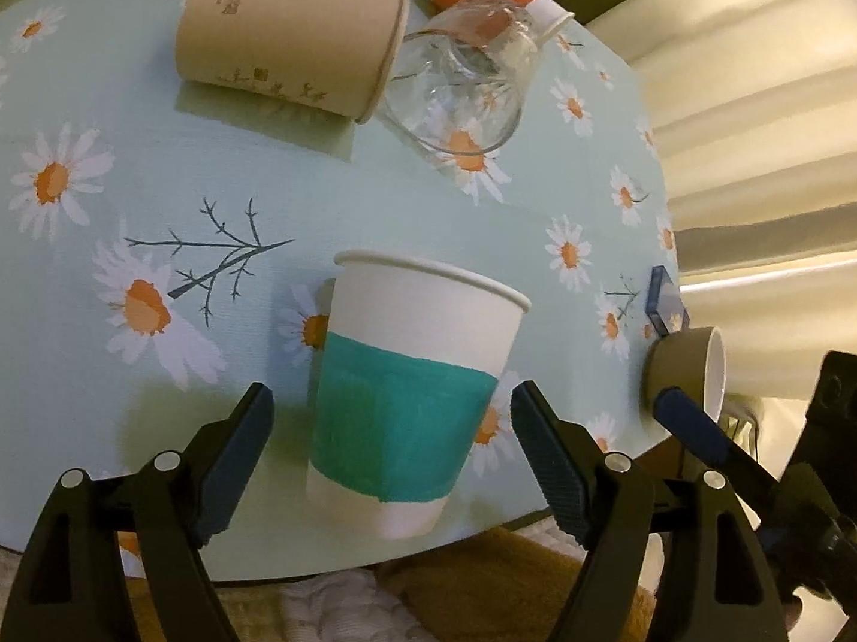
Measured across, the kraft cup at 421,335 comes to 0.056 meters.
Taking depth into account, the kraft cup at 421,335 and the small blue box at 667,314 are 0.330 meters apart.
